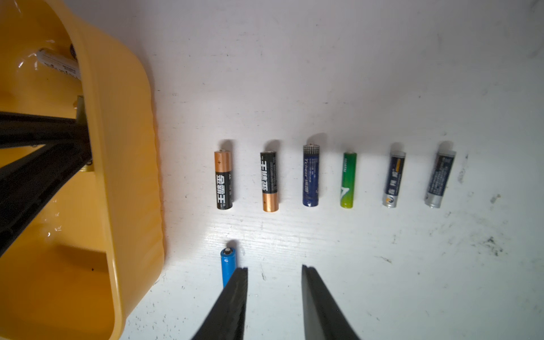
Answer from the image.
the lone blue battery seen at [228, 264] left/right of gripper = left
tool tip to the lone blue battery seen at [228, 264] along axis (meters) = 0.058
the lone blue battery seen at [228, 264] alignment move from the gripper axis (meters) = left: 0.040 and down: 0.064
